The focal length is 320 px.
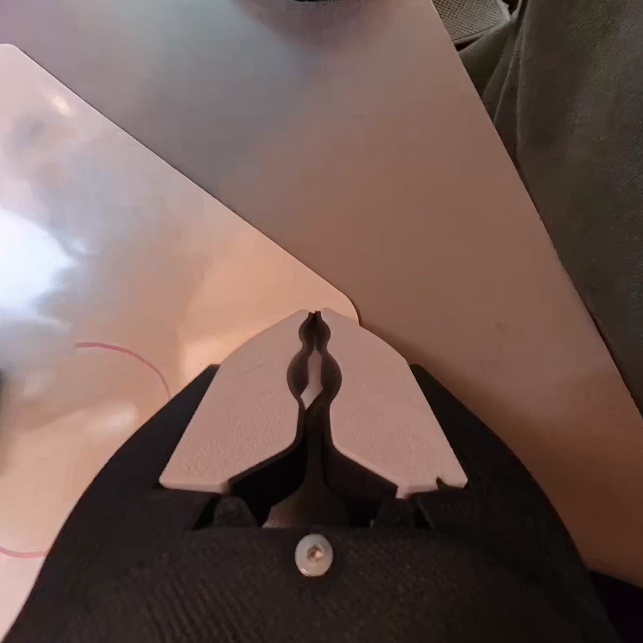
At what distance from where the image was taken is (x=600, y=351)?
0.14 metres

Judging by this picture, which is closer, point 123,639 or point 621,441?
point 123,639

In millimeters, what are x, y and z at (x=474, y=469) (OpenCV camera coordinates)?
(32, 31, 66)

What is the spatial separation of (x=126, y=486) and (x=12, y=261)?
0.19 m

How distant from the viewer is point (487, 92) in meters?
0.18

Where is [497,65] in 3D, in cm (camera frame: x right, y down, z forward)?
(9.6, -14.0, 18.4)

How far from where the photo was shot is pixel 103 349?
0.16m

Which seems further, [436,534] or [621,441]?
[621,441]

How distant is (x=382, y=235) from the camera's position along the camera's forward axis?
0.16 m

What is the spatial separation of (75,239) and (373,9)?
21.8cm

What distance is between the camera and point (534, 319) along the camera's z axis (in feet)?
0.46

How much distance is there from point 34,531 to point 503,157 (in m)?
0.28

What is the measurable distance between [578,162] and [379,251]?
0.282 ft

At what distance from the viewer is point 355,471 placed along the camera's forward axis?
6.7 centimetres

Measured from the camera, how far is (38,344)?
0.533 ft

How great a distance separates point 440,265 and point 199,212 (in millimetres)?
127

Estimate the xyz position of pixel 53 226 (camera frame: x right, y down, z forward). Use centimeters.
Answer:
(-15.2, -5.3, 18.1)

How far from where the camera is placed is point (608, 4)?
0.12 meters

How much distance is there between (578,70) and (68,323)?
0.25 metres

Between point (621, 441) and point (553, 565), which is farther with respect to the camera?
point (621, 441)

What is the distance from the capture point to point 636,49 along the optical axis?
0.11m
